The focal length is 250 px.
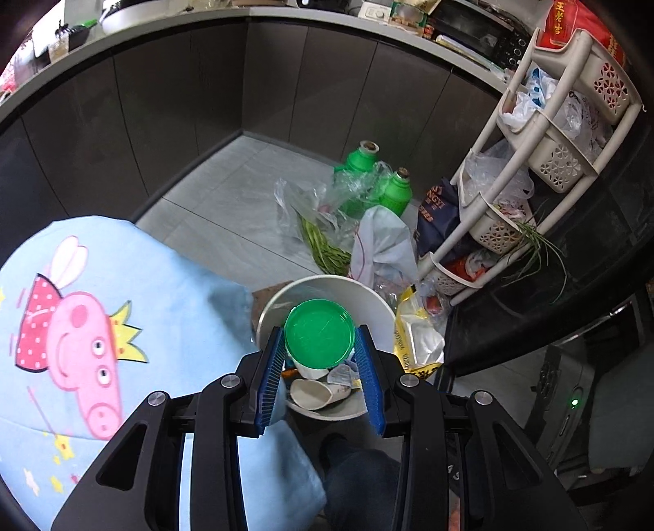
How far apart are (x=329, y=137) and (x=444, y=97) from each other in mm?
590

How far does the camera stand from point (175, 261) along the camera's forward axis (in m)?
0.22

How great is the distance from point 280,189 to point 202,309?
0.64 metres

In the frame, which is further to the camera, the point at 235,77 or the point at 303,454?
the point at 235,77

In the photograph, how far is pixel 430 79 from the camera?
0.68 m

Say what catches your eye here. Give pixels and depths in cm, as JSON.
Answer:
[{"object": "green lid", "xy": [319, 333], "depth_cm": 12.1}]

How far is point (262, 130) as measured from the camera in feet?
3.96

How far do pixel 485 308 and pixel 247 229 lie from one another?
3.090 feet

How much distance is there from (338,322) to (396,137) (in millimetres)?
1097

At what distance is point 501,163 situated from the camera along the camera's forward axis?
22.71 inches

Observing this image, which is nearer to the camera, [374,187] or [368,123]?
[374,187]

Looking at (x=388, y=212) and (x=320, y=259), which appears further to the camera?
(x=320, y=259)

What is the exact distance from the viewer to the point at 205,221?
3.083 feet

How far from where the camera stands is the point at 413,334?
21.2 centimetres

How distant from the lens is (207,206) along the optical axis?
0.98 m

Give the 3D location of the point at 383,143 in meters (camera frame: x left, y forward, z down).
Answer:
(-0.287, 1.013, -0.596)

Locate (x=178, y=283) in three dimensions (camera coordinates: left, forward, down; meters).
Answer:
(0.132, 0.208, 0.009)

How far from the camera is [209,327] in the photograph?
0.640ft
